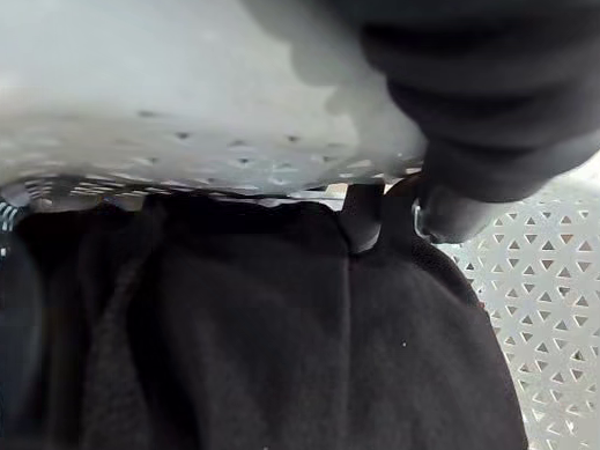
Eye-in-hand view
Are the camera and the point at x=491, y=441 more than 5cm apart? Write 1 for yes and 0 for no. -> 1
Does the point at x=290, y=237 lie farther from the camera than the point at x=553, y=196? Write 1 for yes and 0 for no. -> 0
Compare the point at x=376, y=225 with the point at x=394, y=163: which one is closer to the camera? -> The point at x=394, y=163.
